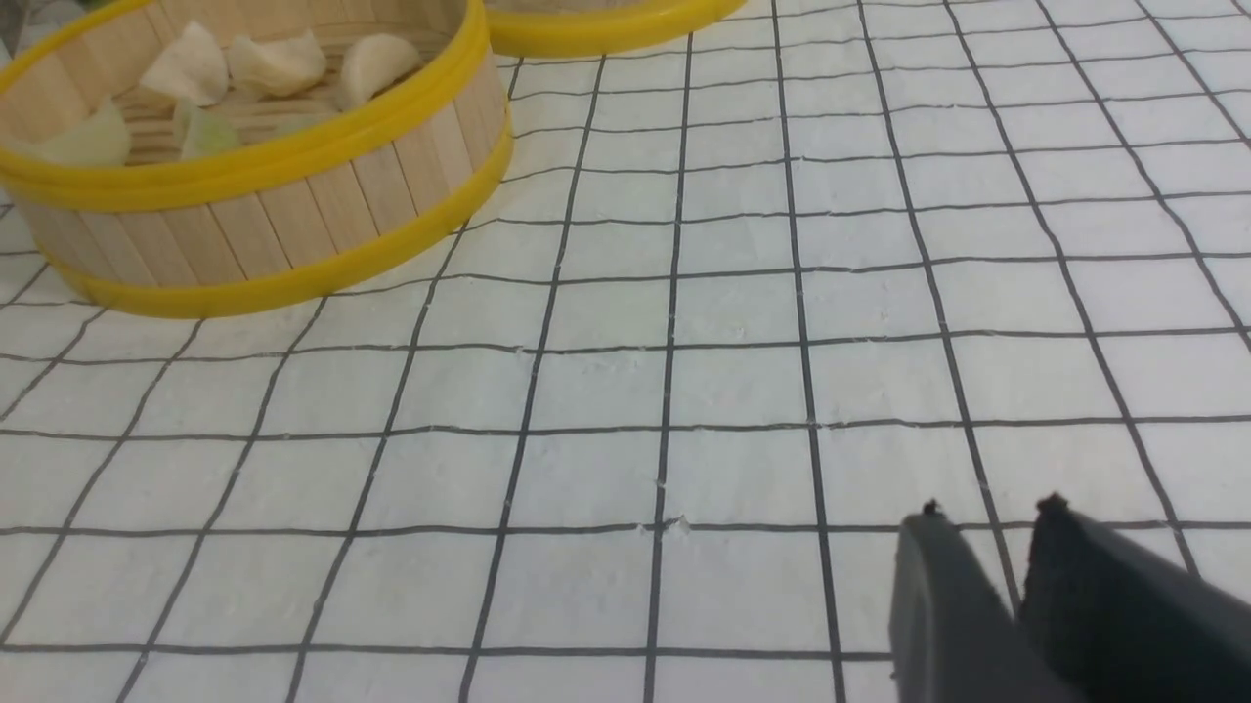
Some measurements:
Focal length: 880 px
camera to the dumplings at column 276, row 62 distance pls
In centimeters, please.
Approx. 44.0 cm
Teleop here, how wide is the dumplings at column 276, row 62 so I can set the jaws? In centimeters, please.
Approx. 2.7 cm
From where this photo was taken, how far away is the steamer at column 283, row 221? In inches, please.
Approx. 13.9 in
